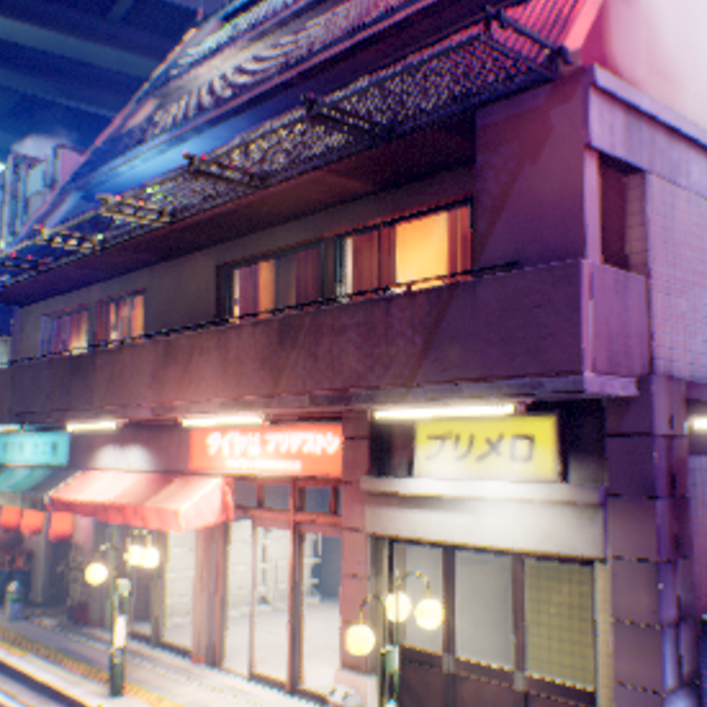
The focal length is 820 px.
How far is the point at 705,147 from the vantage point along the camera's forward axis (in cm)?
922

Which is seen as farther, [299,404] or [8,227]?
[8,227]

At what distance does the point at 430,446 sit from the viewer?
390 inches

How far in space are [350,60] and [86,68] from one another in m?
35.9

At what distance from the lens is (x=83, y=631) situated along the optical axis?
1679 centimetres

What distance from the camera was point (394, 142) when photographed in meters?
9.54

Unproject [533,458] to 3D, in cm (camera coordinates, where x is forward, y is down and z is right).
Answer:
(879, 112, 194)

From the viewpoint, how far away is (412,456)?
10367 millimetres

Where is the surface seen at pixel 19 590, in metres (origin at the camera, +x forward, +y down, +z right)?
(18.15, 5.08, -7.19)

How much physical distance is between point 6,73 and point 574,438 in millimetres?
43151

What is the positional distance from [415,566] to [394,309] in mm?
3983

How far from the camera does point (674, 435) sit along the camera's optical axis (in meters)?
8.13

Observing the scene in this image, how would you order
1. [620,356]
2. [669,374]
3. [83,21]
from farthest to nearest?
[83,21] > [669,374] > [620,356]

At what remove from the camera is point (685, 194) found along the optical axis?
891 cm

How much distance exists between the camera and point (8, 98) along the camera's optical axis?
5283 cm

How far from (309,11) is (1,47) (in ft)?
102

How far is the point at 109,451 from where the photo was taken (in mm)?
16634

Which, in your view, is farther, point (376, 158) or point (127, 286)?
point (127, 286)

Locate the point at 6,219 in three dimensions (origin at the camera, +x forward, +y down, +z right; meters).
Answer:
(26.70, -4.33, -11.10)

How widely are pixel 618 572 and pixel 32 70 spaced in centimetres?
4418

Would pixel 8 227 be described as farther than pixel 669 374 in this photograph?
Yes

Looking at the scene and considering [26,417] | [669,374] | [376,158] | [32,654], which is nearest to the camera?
[669,374]

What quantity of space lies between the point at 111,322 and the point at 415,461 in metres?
10.7
